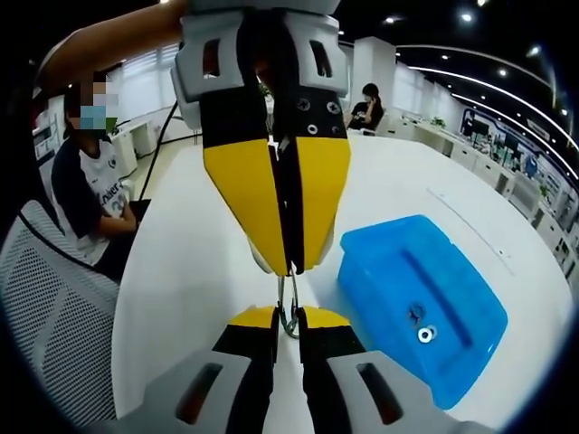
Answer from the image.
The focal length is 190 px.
**Question:** I need to know: is the surface at [387, 134] nearer the camera than the surface at [447, 215] is?
**Answer:** nope

**Question:** Looking at this photo, what's the depth of the surface at [177, 336] in millimeters?
**Answer:** 121

**Question:** the surface at [392, 314] further than 52 mm from cam
**Answer:** yep

